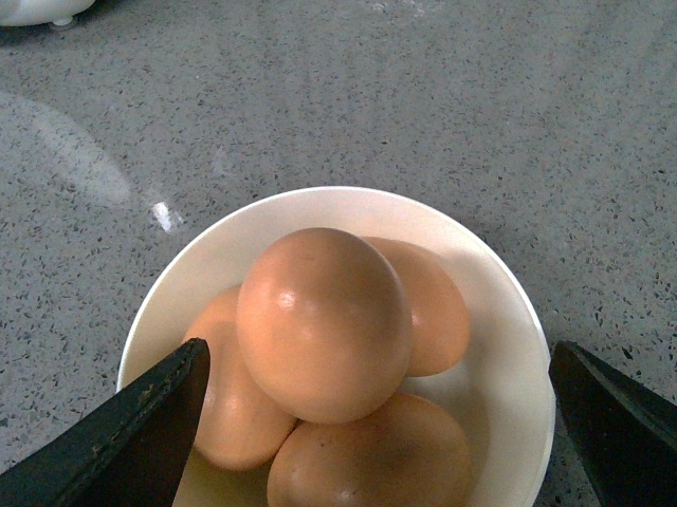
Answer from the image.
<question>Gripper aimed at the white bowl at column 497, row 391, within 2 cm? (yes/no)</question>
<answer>no</answer>
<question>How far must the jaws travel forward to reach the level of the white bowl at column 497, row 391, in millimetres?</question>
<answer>13 mm more.</answer>
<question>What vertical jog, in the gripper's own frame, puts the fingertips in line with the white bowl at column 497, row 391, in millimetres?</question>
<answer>You'd move 27 mm down.</answer>
